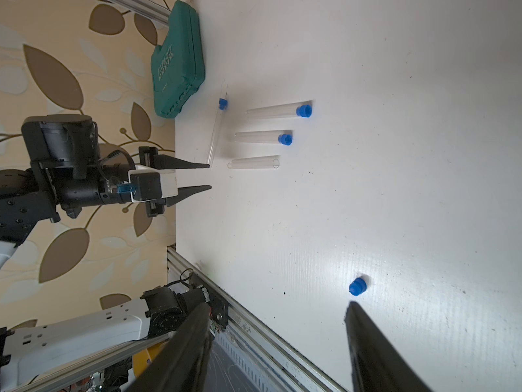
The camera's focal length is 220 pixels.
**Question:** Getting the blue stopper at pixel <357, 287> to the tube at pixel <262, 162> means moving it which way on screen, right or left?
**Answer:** left

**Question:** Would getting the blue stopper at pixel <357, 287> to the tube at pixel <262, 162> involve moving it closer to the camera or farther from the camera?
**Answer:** farther

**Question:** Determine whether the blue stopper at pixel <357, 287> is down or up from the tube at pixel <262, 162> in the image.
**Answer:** down

